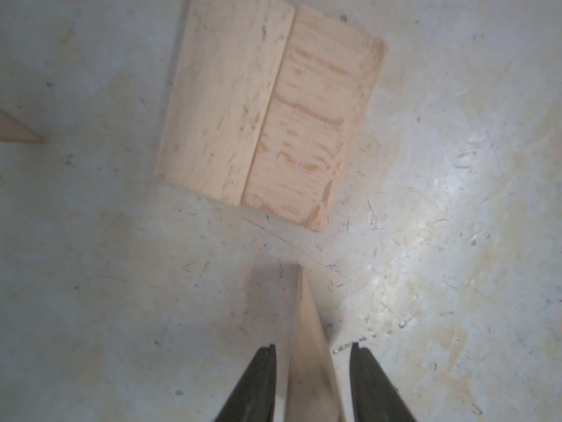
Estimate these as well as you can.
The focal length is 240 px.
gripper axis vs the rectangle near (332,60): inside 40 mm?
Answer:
No
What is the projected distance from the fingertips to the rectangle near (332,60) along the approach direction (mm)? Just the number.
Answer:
21
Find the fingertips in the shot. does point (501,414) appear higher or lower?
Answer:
Lower
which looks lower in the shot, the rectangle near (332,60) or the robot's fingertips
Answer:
The robot's fingertips
